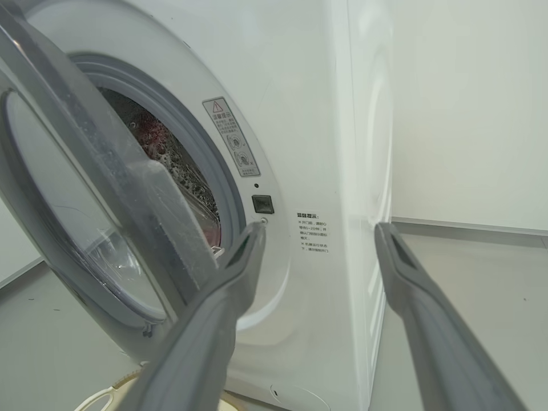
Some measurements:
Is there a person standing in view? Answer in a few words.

No, nobody is visible.

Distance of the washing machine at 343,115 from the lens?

0.214 m

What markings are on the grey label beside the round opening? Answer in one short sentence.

It has a warning triangle, small printed text and little pictograms.

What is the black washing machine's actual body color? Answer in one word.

White

